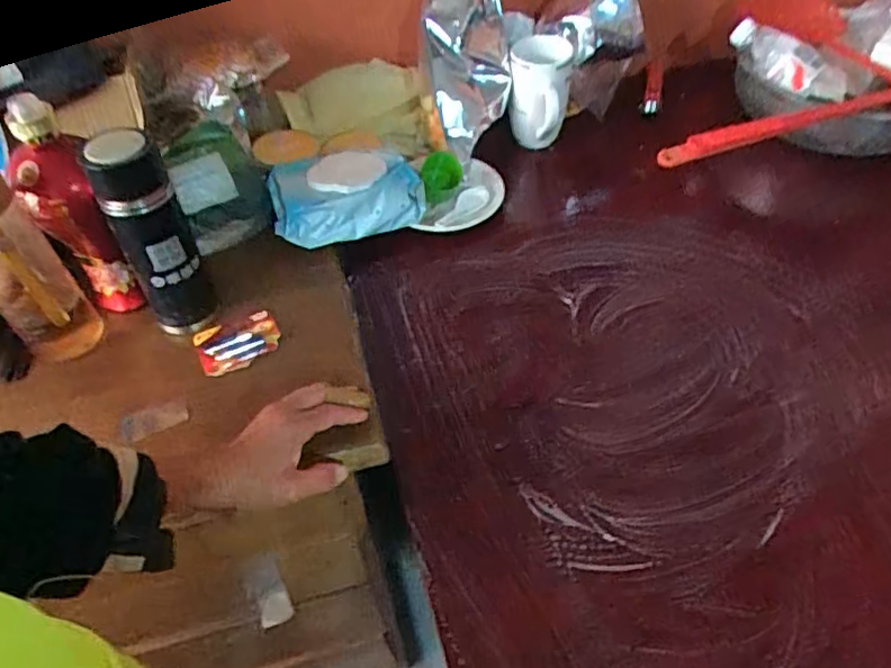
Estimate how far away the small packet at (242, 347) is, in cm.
66.1
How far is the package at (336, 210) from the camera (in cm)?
77.5
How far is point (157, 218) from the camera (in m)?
0.590
